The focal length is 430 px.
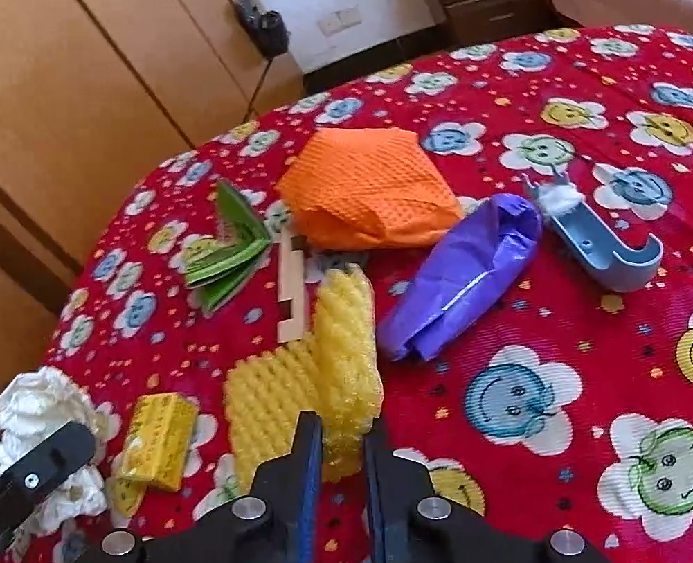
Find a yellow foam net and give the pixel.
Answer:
(314, 374)

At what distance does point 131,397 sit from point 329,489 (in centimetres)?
13.6

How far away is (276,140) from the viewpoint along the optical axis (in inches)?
13.03

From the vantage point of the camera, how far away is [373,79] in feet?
1.081

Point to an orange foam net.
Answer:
(365, 190)

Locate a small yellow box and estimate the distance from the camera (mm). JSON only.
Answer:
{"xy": [158, 440], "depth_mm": 156}

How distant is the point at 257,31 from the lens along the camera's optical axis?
1.258 m

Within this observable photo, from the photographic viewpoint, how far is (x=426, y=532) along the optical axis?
6.9cm

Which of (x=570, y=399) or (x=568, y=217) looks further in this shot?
(x=568, y=217)

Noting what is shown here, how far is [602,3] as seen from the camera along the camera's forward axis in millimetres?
850

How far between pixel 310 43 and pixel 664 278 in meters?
1.901

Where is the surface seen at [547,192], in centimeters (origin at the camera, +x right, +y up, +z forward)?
(8.0, 3.7, 15.6)

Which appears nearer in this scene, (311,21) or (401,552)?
(401,552)

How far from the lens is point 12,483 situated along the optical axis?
4.21 inches

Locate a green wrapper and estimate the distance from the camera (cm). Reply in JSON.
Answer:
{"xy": [223, 257], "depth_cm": 24.1}

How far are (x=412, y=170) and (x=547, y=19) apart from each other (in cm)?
158.9

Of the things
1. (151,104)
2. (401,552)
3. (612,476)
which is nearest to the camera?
(401,552)

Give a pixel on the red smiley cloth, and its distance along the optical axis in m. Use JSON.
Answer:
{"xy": [667, 367], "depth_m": 0.105}

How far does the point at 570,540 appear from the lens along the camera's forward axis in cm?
6.1

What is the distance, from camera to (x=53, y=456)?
0.435ft

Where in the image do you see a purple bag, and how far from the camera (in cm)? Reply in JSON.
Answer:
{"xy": [458, 278], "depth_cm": 14.1}

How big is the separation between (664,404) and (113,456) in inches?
9.48

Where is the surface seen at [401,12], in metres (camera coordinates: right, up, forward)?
(0.236, 1.169, 1.573)
